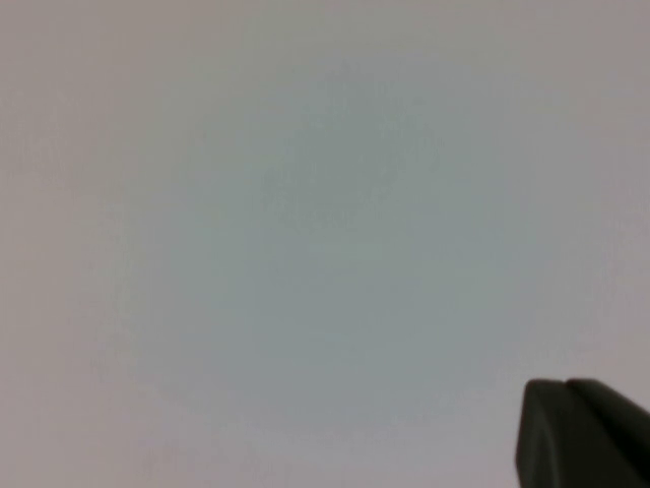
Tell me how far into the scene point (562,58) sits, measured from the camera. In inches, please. It's 12.8in away.
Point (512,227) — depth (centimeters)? 33.8cm.
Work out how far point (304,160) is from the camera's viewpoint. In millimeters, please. The camera is 343mm from point (304,160).
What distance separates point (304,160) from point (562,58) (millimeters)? Close to 146mm.
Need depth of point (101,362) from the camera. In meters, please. It's roughly 0.373m from the lens.
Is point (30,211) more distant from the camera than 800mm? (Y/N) N
